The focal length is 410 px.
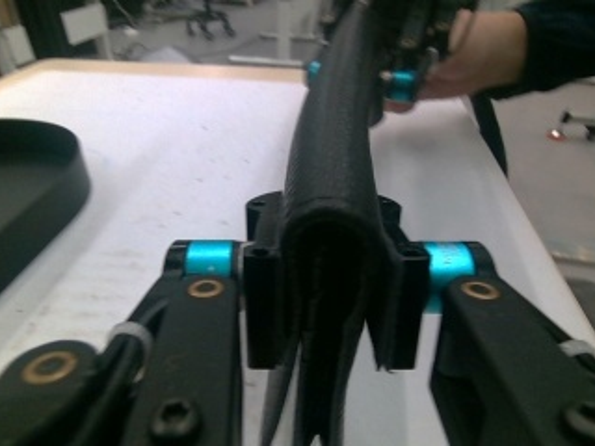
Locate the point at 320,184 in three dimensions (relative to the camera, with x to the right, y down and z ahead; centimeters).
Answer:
(0.5, -0.8, 8.4)

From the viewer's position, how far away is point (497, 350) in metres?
0.062

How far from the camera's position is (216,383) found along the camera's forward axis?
0.054 metres

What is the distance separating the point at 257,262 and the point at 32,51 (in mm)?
1399

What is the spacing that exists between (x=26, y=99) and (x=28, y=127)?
6.37 inches

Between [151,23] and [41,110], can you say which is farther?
[151,23]

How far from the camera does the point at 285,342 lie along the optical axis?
8.7 centimetres

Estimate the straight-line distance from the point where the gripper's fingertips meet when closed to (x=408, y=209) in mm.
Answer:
170

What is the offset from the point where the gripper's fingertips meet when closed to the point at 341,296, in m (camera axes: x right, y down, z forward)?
(0.003, 0.008, -0.029)

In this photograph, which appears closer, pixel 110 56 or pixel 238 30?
pixel 110 56

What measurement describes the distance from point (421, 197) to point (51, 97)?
397mm

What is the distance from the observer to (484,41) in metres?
0.315

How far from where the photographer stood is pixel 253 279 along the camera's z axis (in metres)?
0.082

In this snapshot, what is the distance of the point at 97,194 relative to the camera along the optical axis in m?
0.277

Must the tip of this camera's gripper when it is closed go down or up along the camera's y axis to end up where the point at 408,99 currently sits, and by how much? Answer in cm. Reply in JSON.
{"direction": "up", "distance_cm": 7.2}

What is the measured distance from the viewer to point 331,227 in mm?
80

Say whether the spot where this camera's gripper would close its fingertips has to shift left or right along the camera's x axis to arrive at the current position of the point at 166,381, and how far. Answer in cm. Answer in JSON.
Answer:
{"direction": "left", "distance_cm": 2.4}

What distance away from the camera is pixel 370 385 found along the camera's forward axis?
16.8 cm

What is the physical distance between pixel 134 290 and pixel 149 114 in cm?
23.9

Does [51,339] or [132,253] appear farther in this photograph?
[132,253]

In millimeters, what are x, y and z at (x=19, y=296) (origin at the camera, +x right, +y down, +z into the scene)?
(-142, 38, 200)

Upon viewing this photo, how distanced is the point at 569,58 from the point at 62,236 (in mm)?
417

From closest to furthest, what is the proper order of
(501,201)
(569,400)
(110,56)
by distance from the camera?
(569,400), (501,201), (110,56)

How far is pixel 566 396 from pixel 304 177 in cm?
5.8

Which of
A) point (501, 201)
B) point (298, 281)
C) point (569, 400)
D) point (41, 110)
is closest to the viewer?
point (569, 400)

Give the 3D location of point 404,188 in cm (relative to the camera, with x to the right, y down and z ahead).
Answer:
(7.6, -2.5, 29.0)

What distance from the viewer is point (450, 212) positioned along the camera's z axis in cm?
26.8
